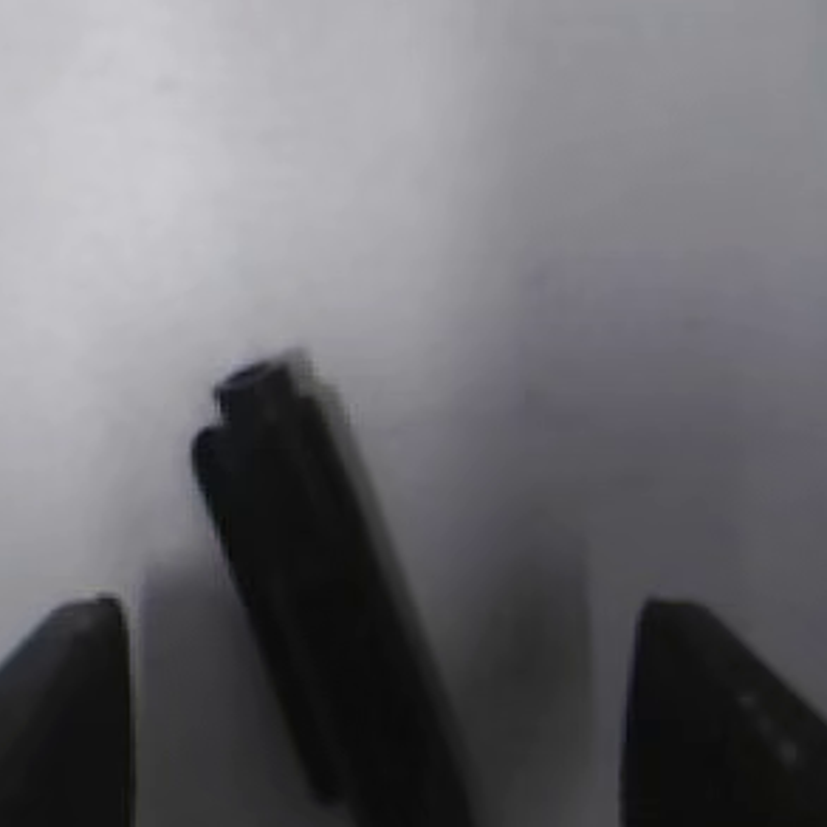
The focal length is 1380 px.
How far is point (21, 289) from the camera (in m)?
0.131
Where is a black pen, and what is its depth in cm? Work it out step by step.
Pixel: (337, 664)
Endpoints: (296, 750), (444, 696)
Size in the image = √((444 − 296)² + (750 − 696)²) = 158 px
Actual size ≈ 1.5 cm
Depth = focal length × actual size / size in the image = 1380 × 1.5 / 158 = 13.1 cm
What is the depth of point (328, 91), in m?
0.126
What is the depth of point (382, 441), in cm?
13.2
